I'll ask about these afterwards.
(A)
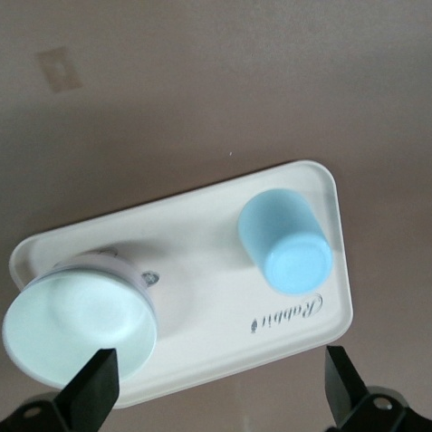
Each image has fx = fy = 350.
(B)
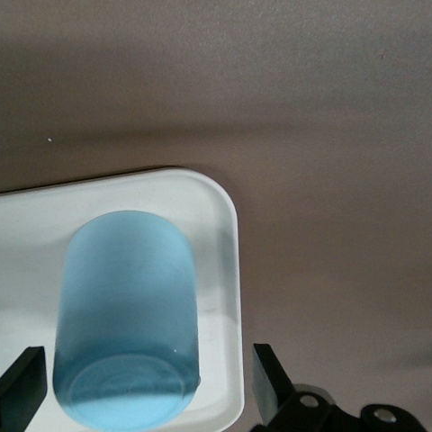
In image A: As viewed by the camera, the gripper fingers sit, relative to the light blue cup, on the left.
